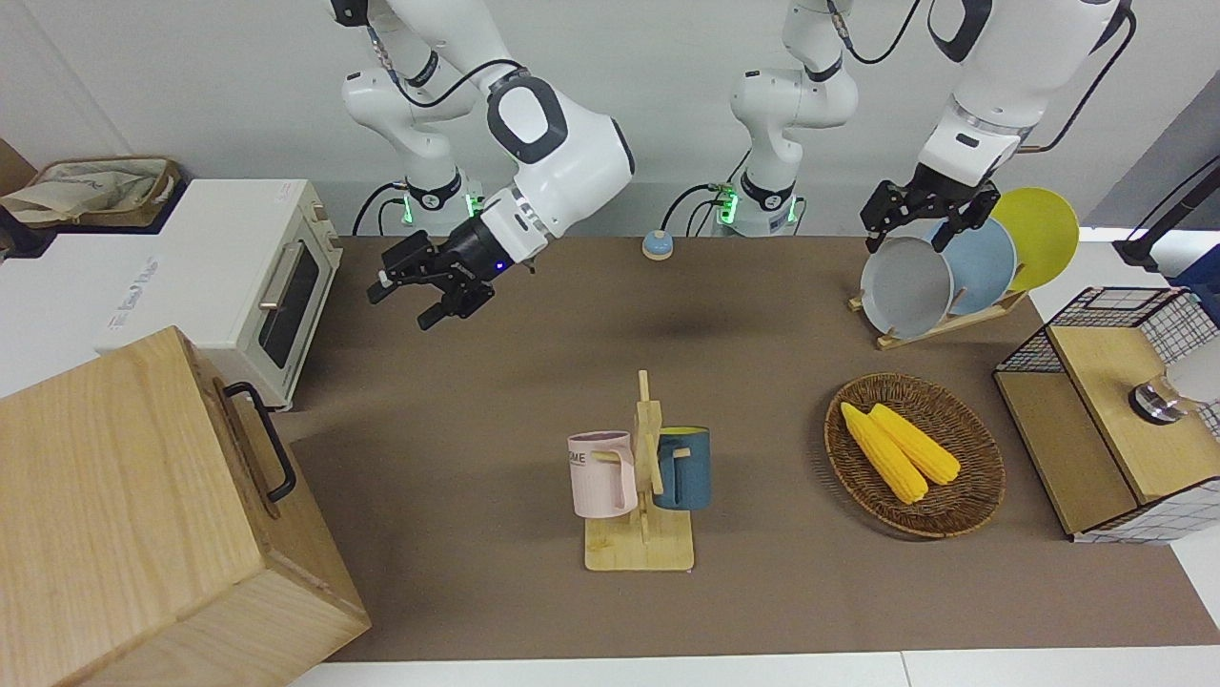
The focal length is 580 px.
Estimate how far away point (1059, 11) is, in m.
0.504
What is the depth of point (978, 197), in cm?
71.6
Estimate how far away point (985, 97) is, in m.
0.580
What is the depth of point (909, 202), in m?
0.706
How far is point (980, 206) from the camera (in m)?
0.722
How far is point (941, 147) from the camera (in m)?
0.599
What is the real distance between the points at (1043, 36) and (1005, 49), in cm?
3.0
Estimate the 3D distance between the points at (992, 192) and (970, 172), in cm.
15.1
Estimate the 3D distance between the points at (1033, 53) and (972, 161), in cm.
10.0
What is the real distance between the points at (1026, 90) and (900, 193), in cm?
16.5
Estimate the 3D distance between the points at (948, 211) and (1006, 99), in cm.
16.2
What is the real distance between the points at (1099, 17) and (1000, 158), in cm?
13.9
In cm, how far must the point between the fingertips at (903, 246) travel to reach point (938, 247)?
4.5
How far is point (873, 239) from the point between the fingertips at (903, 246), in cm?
5.8
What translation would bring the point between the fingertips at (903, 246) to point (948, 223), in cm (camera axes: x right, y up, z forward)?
4.6, 2.5, -2.7
